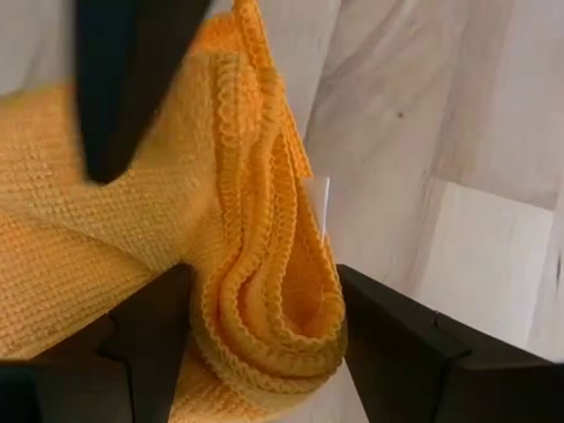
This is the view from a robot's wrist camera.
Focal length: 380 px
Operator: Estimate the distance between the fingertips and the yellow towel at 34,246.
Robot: Around 6.4cm, I'd say.
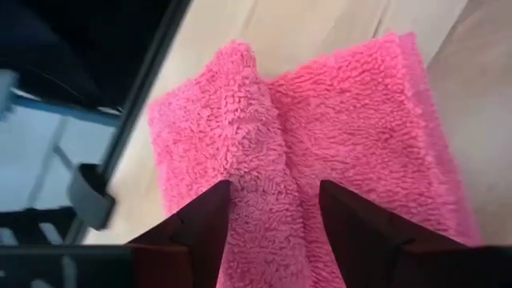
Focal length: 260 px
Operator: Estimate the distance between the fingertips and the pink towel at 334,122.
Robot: Around 3.5cm, I'd say.
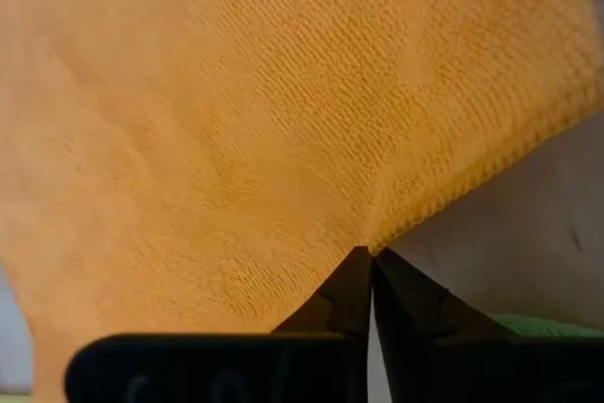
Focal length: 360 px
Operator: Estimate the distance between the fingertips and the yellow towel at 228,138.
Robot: Around 7.2cm, I'd say.
